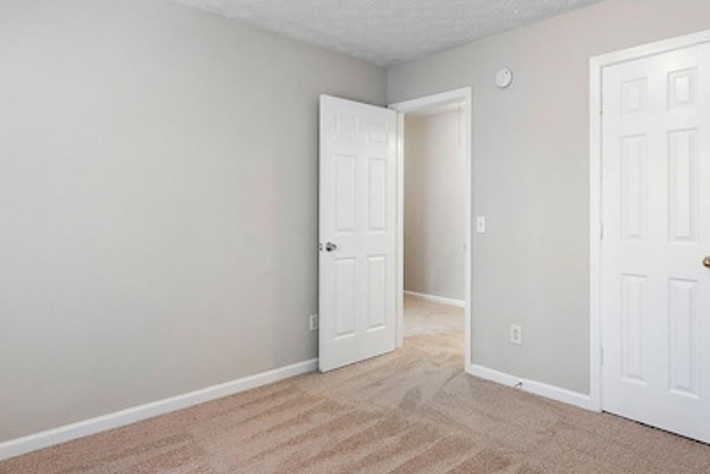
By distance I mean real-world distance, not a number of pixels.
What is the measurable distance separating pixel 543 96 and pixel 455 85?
2.52 feet

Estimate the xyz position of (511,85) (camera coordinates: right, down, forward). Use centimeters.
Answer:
(111, -106, 311)

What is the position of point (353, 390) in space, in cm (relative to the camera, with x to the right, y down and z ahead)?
(1, 103, 325)

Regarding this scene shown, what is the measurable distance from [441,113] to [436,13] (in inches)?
134

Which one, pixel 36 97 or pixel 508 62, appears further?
pixel 508 62

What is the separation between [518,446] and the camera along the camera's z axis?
2405 millimetres

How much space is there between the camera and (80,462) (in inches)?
97.4

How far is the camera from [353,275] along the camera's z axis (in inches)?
150

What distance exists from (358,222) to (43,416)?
2.26 meters

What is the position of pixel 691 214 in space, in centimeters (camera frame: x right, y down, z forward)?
(182, -12, 234)

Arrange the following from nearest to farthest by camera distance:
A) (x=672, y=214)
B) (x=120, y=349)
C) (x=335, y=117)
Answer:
1. (x=672, y=214)
2. (x=120, y=349)
3. (x=335, y=117)

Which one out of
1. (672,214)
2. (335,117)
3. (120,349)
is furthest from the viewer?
(335,117)

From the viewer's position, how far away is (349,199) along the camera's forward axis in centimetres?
375

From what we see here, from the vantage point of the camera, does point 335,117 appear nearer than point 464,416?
No

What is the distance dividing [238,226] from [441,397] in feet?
5.78

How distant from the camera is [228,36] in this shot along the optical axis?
3.13 meters

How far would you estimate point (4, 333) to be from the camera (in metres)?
2.49

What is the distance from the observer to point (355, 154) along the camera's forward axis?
3.76 metres

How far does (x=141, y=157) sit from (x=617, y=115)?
2.81 meters

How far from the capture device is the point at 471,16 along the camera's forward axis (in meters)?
2.89

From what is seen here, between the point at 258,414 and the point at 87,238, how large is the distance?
138 centimetres

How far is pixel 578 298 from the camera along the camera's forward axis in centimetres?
283

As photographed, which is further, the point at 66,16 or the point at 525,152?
the point at 525,152
